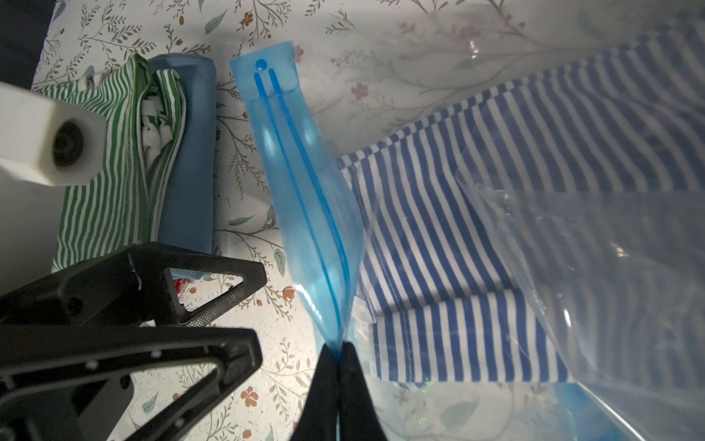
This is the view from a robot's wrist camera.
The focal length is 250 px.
In the actual world, the folded blue cloth at (191, 153) is how far from the green striped garment at (114, 172)?
A) 6.2 cm
B) 11.8 cm
C) 22.5 cm
-> A
Tell me the distance between the spot at pixel (285, 36) and the spot at pixel (385, 281).
A) 5.0 cm
B) 10.7 cm
C) 23.1 cm
D) 49.6 cm
-> C
From this vantage point, how far off is the green striped garment at (114, 172)?
A) 75.2 cm
B) 144.2 cm
C) 20.5 cm
D) 39.2 cm
-> C
In the actual world, the spot at pixel (360, 129) is how far from the spot at pixel (360, 309)?
A) 13.7 cm
B) 19.7 cm
-> A
Depth reading at the folded blue cloth at (191, 153)?
A) 21.3 cm
B) 37.6 cm
C) 12.0 cm
-> A
please estimate depth for the spot at pixel (385, 281)
A) 18.3 cm
B) 31.2 cm
-> A
